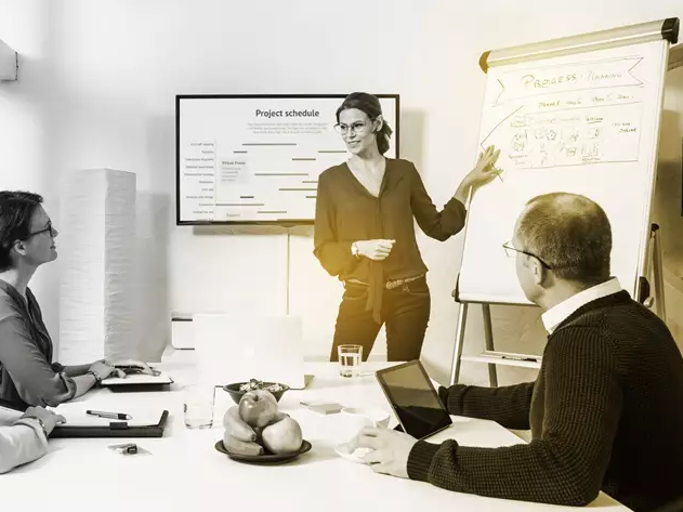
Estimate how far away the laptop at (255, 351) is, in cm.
234.8
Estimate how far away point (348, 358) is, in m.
2.646
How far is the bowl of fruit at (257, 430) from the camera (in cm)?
164.5
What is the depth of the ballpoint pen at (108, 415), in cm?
201.4
